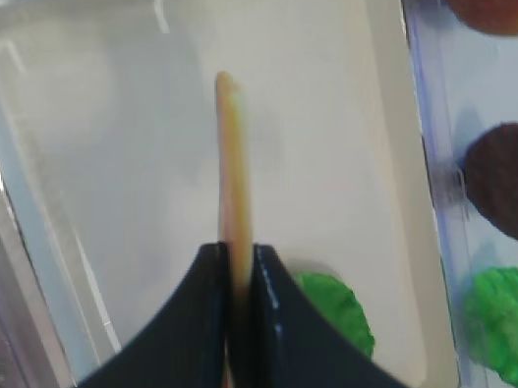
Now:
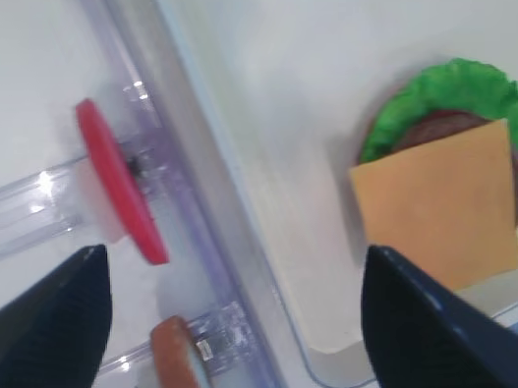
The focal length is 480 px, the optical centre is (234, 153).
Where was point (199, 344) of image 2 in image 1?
out of view
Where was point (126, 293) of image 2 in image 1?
out of view
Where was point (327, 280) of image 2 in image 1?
out of view
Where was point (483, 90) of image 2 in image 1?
[324, 301]
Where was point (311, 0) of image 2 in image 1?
[175, 220]
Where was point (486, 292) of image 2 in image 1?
out of view
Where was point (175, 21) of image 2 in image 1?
[41, 246]
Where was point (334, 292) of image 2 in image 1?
out of view
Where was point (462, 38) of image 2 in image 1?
[312, 247]
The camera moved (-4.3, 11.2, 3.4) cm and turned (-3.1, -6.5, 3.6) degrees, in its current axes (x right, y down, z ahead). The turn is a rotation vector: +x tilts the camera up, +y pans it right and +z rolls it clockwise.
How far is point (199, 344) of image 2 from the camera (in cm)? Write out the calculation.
In image 1: out of view, so can't triangulate
Depth ≈ 28.5 cm
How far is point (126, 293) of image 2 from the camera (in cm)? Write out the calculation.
In image 1: out of view, so can't triangulate
Depth ≈ 27.6 cm
